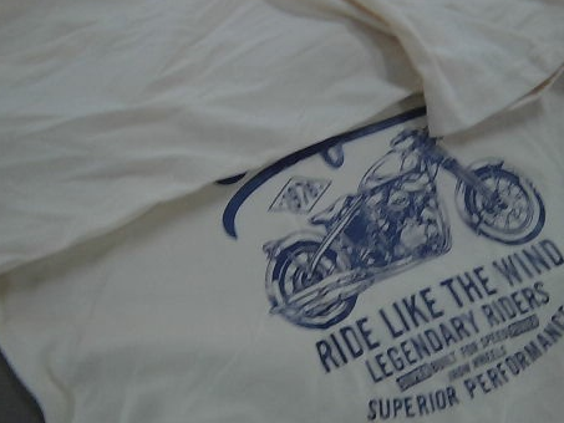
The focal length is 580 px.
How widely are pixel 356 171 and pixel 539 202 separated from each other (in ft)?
0.424

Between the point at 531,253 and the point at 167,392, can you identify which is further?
the point at 531,253

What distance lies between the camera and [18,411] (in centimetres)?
28.1

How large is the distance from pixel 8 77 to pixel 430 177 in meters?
0.254

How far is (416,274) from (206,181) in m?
0.140

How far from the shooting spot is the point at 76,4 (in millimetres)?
333

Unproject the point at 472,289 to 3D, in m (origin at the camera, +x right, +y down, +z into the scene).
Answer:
(0.118, 0.049, 0.362)

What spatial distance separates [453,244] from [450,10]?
155 mm

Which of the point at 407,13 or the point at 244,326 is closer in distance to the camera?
the point at 244,326

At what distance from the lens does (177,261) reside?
1.050 ft

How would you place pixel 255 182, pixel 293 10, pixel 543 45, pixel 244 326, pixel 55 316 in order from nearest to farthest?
1. pixel 55 316
2. pixel 244 326
3. pixel 255 182
4. pixel 293 10
5. pixel 543 45

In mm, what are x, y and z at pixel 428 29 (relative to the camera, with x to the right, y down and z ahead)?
(94, -116, 376)

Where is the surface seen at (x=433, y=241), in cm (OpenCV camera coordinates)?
(9.5, 1.9, 36.4)

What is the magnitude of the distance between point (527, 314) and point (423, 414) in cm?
9.5

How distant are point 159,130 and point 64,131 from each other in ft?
0.169

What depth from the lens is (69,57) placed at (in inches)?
12.58

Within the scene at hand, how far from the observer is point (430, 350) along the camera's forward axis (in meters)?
0.344

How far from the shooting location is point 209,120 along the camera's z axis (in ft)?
1.098

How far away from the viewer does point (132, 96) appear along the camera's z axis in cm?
31.7

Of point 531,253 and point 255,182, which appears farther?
point 531,253

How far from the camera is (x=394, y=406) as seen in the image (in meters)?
0.328

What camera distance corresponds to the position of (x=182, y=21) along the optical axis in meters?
0.342

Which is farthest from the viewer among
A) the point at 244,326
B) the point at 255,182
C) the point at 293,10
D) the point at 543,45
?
the point at 543,45
